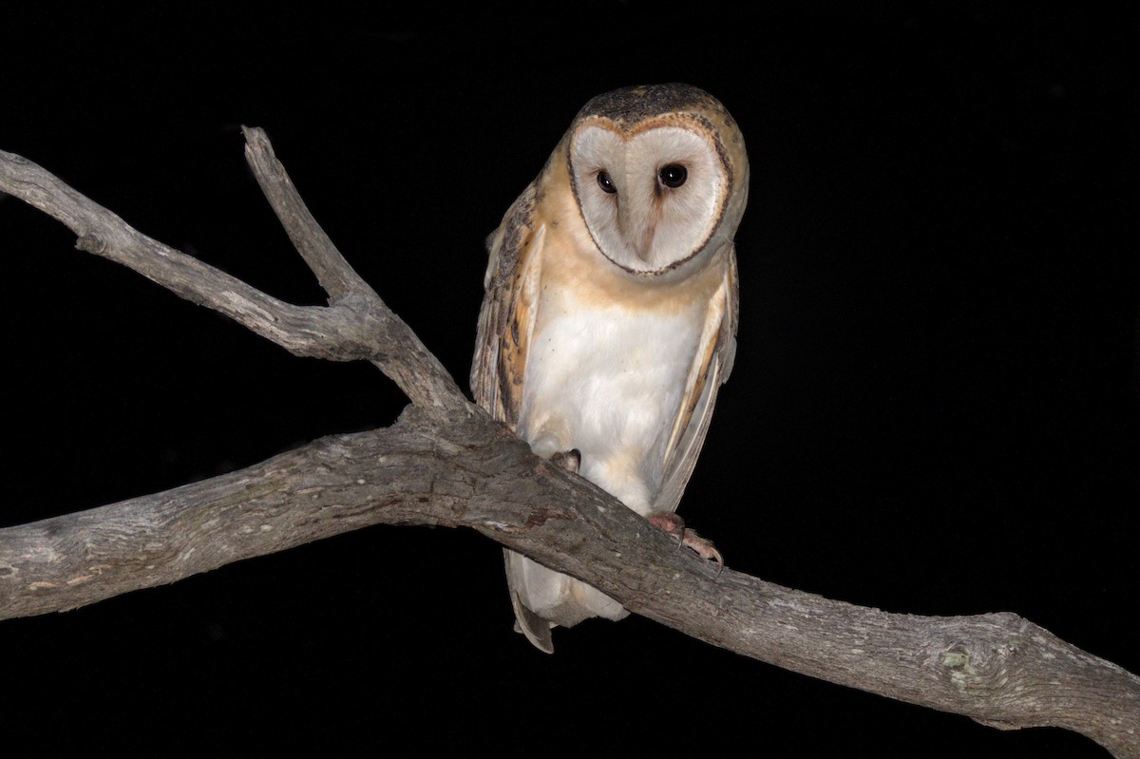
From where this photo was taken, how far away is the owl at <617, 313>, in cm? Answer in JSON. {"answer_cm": 92.6}
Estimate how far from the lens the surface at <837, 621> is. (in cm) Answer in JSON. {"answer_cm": 85.1}
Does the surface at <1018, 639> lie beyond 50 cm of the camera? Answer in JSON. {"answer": true}
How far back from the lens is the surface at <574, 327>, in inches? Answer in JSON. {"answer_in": 36.7}
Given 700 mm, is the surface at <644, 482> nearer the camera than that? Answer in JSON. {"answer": false}
